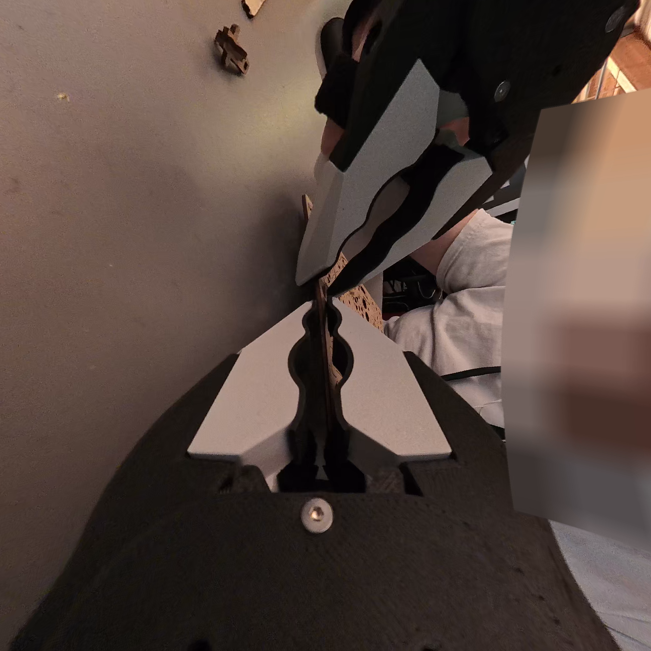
Query: the depth at the spot at (206, 210), in inches? Answer in JSON.
Result: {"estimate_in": 5.0}
Query: Need depth of the spot at (326, 460) from the camera. Use inches. Answer in JSON.
Result: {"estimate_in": 6.7}
Query: Give the depth of the spot at (184, 427) relative to the camera. Use inches. Answer in JSON.
Result: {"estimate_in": 2.8}
Query: Which one is closer to the lens, the spot at (431, 205) or the spot at (300, 344), in this image? Answer in JSON.
Result: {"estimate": "spot at (300, 344)"}
Query: Could you work out the distance between the spot at (206, 210) and the spot at (431, 205), in inches? Answer in JSON.
Result: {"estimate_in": 4.2}
Query: Camera-to-spot at (338, 75) range, in inches? Answer in JSON.
Result: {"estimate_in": 4.4}
